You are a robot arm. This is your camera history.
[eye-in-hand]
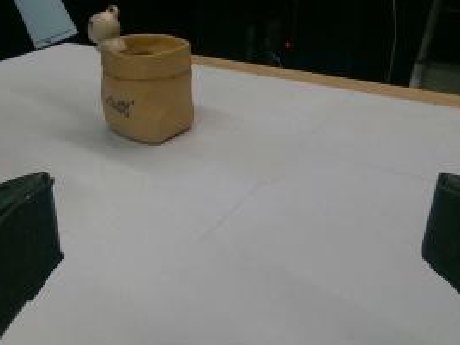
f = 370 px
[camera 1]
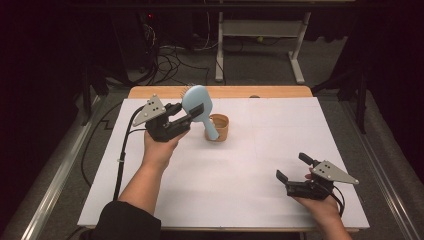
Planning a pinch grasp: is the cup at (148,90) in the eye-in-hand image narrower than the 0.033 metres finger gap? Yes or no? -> no
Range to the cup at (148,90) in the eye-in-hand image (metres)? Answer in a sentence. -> The depth of the cup at (148,90) in the eye-in-hand image is 0.295 metres.
